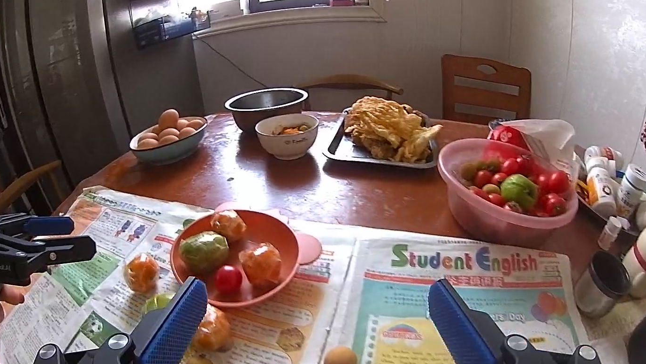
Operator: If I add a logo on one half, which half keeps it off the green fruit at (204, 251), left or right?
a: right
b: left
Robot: a
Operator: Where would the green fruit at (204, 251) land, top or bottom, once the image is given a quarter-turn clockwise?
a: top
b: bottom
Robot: a
